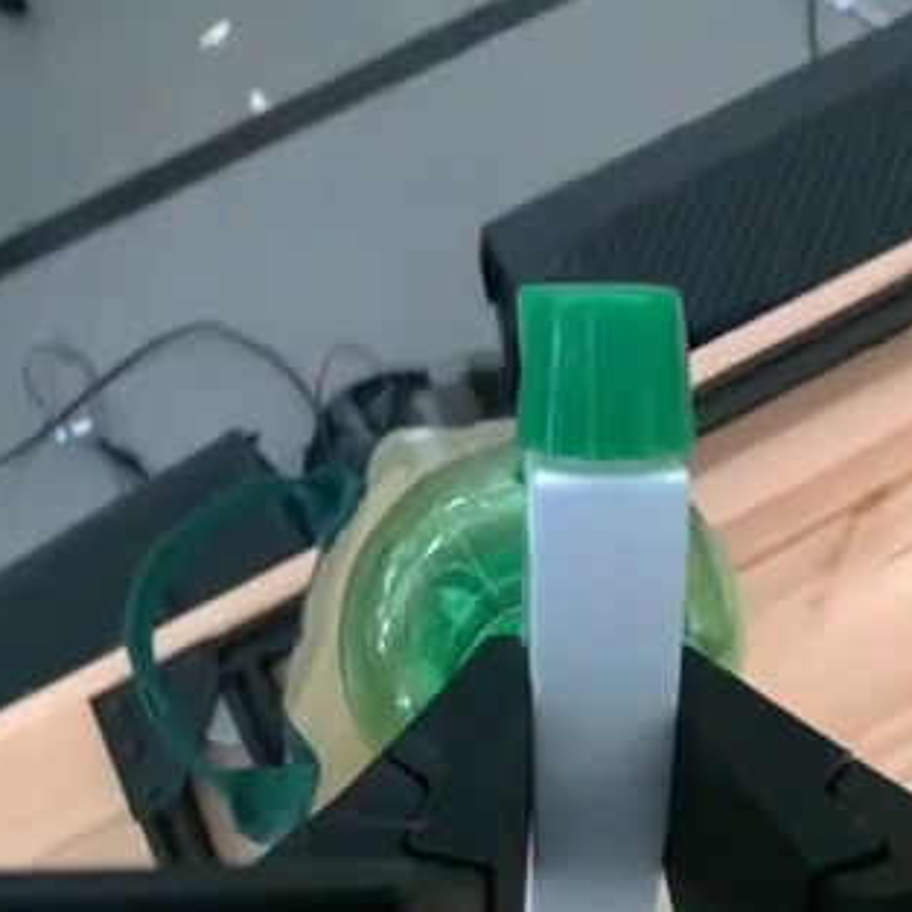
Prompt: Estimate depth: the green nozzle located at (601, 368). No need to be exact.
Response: Close to 0.08 meters.

